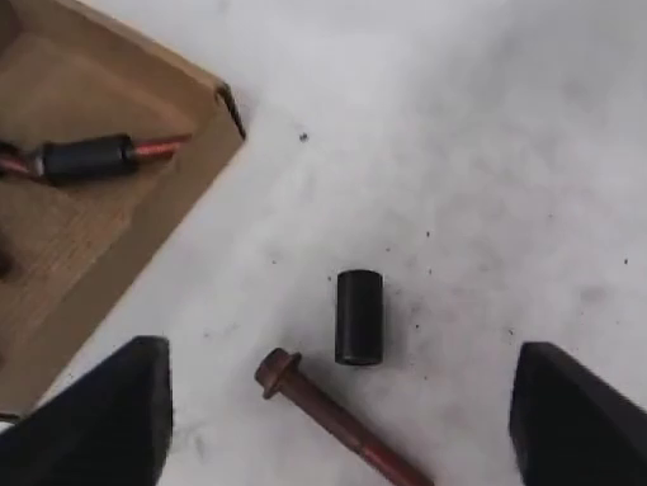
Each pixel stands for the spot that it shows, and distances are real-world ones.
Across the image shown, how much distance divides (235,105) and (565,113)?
139 millimetres

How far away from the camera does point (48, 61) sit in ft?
1.02

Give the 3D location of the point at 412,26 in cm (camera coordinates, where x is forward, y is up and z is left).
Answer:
(28.9, 10.2, -4.2)

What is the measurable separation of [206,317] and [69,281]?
63 millimetres

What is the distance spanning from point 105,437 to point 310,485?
5.79 inches

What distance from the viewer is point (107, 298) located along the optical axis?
0.834 ft

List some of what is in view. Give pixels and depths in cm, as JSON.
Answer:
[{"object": "loose copper-coloured metal bolt", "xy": [343, 423], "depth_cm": 21.9}]

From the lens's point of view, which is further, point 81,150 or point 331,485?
point 81,150

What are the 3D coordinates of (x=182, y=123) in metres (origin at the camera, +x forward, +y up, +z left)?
(0.285, 0.054, 0.064)

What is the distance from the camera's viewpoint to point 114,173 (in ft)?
0.90

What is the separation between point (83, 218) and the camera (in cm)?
27.7

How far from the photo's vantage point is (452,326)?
0.23 m

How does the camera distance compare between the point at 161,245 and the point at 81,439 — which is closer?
the point at 81,439

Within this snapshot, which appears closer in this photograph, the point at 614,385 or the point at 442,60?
the point at 614,385

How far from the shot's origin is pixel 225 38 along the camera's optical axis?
0.994 feet

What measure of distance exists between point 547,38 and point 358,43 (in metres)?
0.09

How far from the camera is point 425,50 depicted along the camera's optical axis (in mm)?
283

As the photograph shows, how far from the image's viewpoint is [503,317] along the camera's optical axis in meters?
0.23
